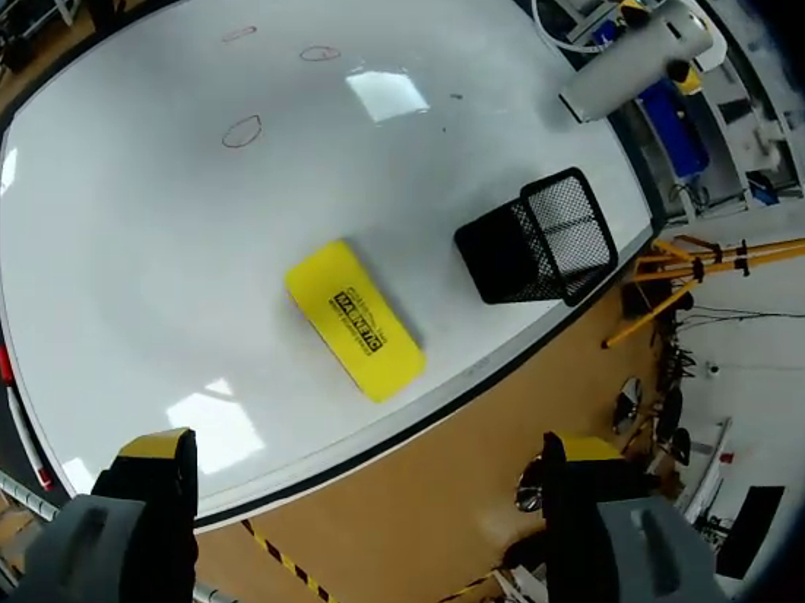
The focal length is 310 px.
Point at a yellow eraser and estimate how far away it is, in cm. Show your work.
Position in the image: (330, 288)
Opposite edges: (309, 256), (401, 388)
Size in pixels = sqrt((401 - 309)^2 + (388 - 256)^2) = 161 px
True size: about 10.9 cm
Distance = focal length * true size / size in pixels = 310 * 10.9 / 161 = 21.0 cm
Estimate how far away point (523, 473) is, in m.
1.145
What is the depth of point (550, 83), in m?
0.301
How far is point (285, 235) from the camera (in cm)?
22.1
